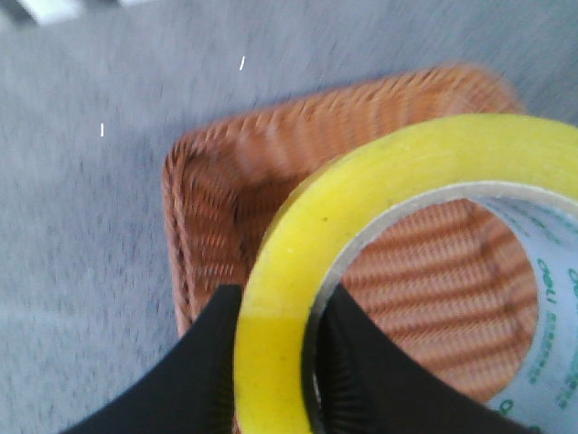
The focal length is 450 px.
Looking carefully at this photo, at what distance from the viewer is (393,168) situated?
8.8 cm

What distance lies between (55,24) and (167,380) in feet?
1.583

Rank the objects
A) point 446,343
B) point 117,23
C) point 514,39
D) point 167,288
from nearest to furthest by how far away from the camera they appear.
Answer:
point 446,343 < point 167,288 < point 514,39 < point 117,23

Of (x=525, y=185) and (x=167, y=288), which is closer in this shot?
(x=525, y=185)

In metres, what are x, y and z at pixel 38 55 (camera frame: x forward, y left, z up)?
(0.435, 0.244, 0.157)

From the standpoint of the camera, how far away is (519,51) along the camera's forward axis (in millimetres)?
378

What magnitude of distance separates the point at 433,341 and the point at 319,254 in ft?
0.835

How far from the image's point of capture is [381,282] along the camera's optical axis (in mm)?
327

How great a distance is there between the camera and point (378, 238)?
337 millimetres

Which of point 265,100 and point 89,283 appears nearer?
point 89,283

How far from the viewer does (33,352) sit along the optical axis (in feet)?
1.156

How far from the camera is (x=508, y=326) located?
30.9cm

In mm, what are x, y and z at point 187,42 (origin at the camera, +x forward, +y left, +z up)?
(416, 95, 164)

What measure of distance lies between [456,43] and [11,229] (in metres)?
0.415

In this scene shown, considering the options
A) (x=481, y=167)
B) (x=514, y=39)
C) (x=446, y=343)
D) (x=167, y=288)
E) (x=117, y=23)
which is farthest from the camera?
(x=117, y=23)

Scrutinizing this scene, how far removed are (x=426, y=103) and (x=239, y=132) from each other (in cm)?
13.8

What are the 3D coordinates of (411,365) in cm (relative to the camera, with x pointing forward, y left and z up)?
(7.2, -1.9, -2.3)

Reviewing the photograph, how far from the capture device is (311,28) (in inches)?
15.91

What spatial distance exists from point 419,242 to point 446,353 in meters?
0.078

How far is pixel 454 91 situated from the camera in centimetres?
31.3

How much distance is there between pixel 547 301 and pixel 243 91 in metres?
0.314

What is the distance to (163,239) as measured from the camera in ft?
1.197

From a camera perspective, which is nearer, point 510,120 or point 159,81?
point 510,120
